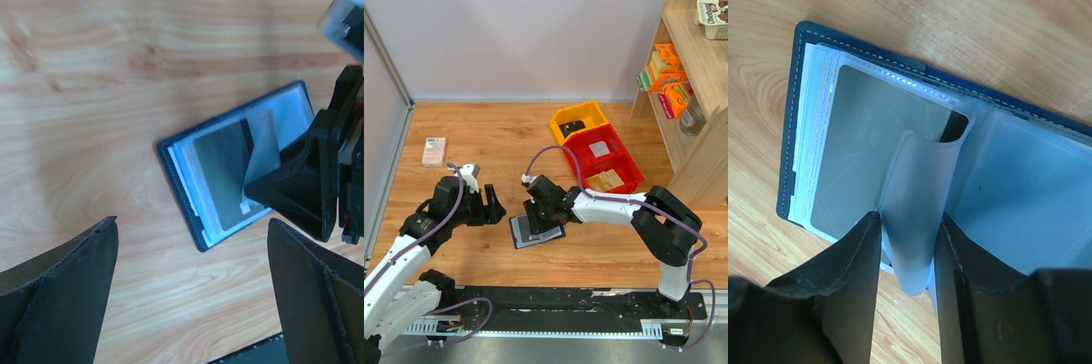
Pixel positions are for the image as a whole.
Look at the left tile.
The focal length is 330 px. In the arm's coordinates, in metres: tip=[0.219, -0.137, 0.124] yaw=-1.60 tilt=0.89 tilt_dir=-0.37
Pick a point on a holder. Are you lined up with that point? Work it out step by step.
Holder: pixel (220, 178)
Going straight down, the gripper lands at: (131, 196)
Offset right in the picture ≈ 0.073 m
Offset up in the picture ≈ 0.015 m
Picture right, in the arm's axes = (cos(yaw), sin(yaw)) = (cos(-1.60), sin(-1.60)) = (-0.029, -1.000)
Picture up, in the arm's axes = (-sin(yaw), cos(yaw)) = (1.000, -0.029)
Move = offset right × picture right + offset up × picture up = 0.073 × (-0.029, -1.000) + 0.015 × (1.000, -0.029) = (0.013, -0.073) m
Goal = tip + move = (0.219, -0.137) + (0.013, -0.073) = (0.232, -0.210) m
Length of the move = √(0.013² + (-0.073)²) = 0.074 m
Lined up (within 0.02 m)? 0.074 ≥ 0.02, so no
